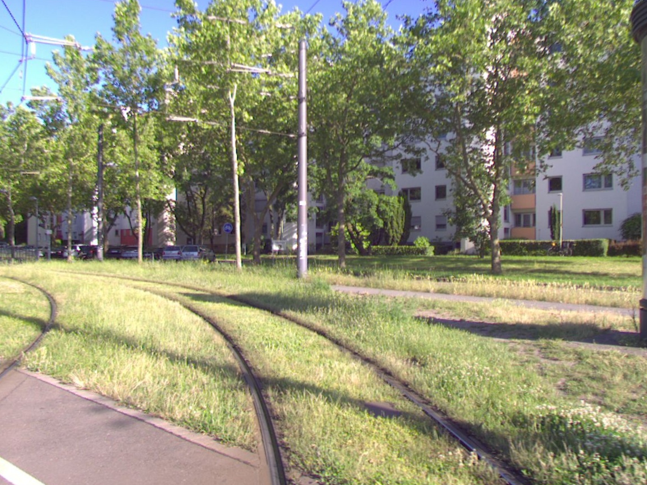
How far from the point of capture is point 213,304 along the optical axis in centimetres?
1191

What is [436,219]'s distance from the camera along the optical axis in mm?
53029

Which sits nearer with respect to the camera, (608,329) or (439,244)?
(608,329)

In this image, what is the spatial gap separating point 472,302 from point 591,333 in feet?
13.8

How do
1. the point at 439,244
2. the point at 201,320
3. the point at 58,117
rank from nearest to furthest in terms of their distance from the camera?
the point at 201,320, the point at 58,117, the point at 439,244

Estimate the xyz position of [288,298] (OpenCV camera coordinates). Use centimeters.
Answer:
(-77, 122, 1269)

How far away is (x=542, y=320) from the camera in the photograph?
29.8 feet

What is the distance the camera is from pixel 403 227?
5108 cm

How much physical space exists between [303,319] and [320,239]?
52.1 meters

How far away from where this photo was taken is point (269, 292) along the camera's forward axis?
1351 cm

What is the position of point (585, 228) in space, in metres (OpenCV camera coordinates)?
(20.60, -1.06, 44.45)

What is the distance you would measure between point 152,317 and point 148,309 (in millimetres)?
1234

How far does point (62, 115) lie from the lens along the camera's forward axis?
36279mm

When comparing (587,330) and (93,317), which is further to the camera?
(93,317)

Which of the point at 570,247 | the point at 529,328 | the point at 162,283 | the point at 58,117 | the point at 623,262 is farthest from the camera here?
the point at 570,247

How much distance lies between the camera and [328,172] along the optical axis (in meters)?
36.3

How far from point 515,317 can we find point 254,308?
15.8ft

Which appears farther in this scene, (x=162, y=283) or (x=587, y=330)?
(x=162, y=283)

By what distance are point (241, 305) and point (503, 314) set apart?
16.9 ft

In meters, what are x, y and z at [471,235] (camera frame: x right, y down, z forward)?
(12.07, -0.58, 46.17)

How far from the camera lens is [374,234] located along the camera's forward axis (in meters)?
56.0

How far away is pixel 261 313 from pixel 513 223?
41.8m

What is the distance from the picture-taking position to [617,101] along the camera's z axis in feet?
76.2
